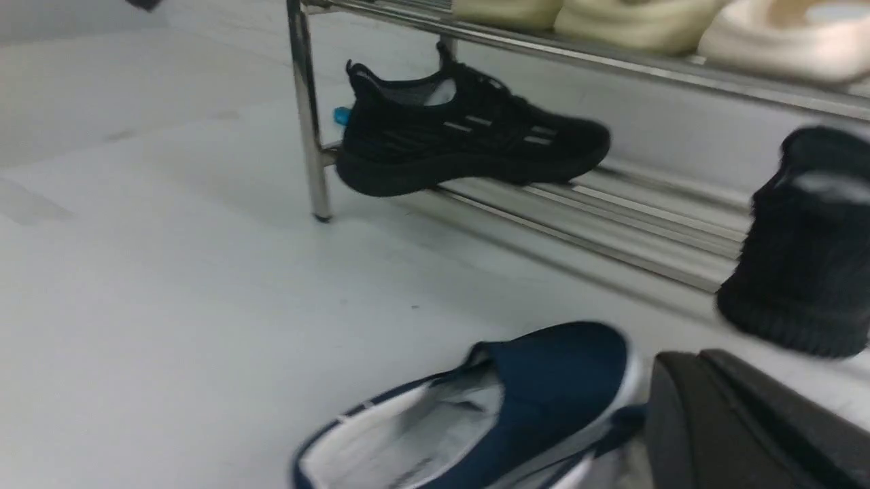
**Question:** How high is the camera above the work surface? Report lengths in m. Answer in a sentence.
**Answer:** The lens's height over the work surface is 0.318 meters.

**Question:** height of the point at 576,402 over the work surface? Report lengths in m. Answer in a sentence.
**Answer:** The point at 576,402 is 0.060 meters above the work surface.

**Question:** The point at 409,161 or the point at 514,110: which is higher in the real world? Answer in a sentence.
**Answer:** Of the point at 409,161 and the point at 514,110, the point at 514,110 is higher.

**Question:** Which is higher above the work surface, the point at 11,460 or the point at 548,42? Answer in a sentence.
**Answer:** Of the point at 11,460 and the point at 548,42, the point at 548,42 is higher.

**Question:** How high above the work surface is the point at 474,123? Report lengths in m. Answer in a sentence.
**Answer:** The point at 474,123 is 0.138 meters above the work surface.

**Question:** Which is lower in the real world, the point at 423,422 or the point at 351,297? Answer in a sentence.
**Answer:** The one that's lower is the point at 351,297.

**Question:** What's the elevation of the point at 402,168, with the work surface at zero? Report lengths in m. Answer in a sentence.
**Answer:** The point at 402,168 is 0.109 meters above the work surface.

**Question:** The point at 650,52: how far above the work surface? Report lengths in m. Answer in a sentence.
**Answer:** The point at 650,52 is 0.230 meters above the work surface.

